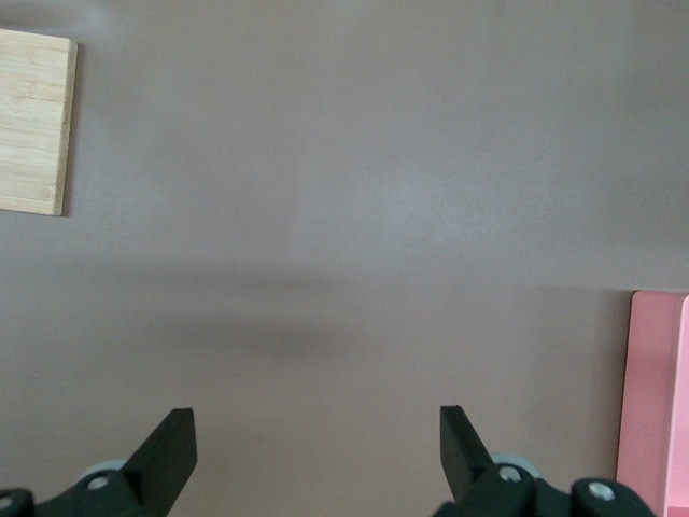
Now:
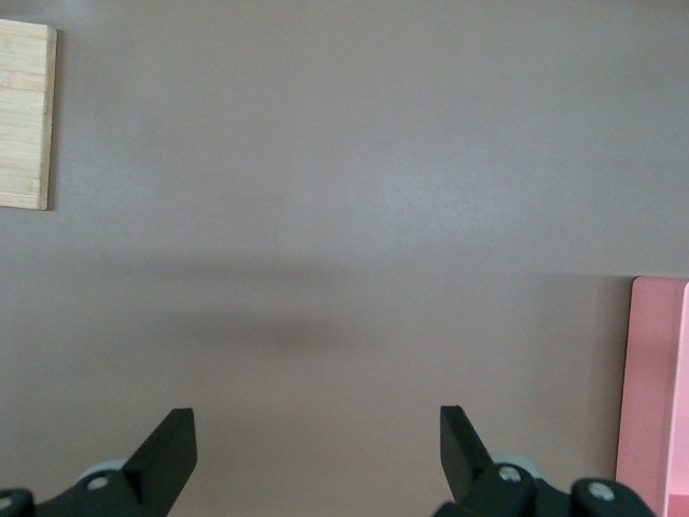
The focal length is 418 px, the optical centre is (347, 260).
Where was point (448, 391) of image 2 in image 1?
[449, 399]
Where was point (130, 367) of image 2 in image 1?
[139, 372]
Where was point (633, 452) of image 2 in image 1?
[633, 464]
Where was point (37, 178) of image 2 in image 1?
[53, 185]
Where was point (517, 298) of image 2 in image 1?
[519, 310]
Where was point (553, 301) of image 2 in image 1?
[555, 313]
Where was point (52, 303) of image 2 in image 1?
[63, 307]
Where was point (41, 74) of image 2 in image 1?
[61, 85]
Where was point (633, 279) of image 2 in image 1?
[633, 293]
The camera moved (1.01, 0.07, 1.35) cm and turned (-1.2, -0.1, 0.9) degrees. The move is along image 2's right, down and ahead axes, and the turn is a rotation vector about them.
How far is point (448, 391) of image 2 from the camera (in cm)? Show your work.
Same point in image 1: (449, 399)
Lens distortion: small
With the camera's turn undone = (449, 399) rotated by (1.2, 0.1, -0.9) degrees = (451, 388)
Shift in x = 451 - 448 = 3 px, too small to triangulate
Depth ≈ 57.1 cm
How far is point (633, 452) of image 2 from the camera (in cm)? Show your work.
Same point in image 1: (633, 464)
Lens distortion: small
With the camera's turn undone = (633, 464) rotated by (1.2, 0.1, -0.9) degrees = (634, 449)
Shift in y = 449 - 452 = -3 px, too small to triangulate
Depth ≈ 52.8 cm
